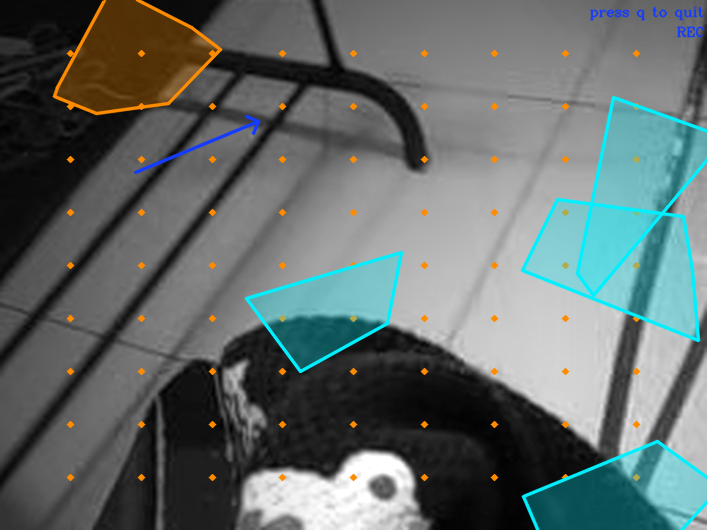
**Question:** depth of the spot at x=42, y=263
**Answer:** about 154.5 cm

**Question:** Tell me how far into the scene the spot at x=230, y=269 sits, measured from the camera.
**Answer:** about 149.0 cm

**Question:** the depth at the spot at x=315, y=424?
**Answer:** about 7.2 cm

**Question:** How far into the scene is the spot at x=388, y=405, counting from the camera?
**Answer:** about 7.4 cm

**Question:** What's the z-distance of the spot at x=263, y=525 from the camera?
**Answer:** about 6.7 cm

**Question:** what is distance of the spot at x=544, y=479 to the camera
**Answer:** about 8.2 cm

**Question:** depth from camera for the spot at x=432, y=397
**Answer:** about 7.6 cm

